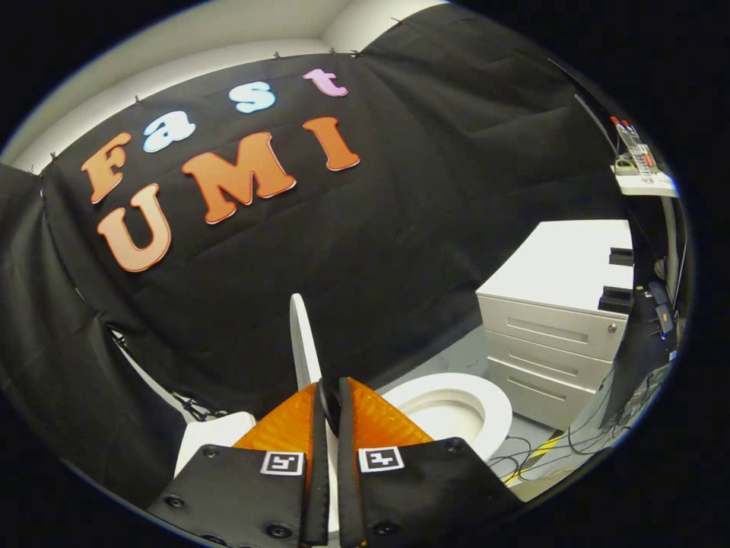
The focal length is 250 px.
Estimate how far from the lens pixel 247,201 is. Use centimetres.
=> Its depth is about 83.5 cm.
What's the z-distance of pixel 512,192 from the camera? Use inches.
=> About 39.3 in from the camera.
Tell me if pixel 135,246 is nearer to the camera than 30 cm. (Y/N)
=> N
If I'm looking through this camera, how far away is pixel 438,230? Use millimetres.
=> Approximately 1182 mm.
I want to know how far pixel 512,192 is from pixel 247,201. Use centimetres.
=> Somewhere around 118.8 cm.
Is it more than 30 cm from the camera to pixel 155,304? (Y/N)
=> Y
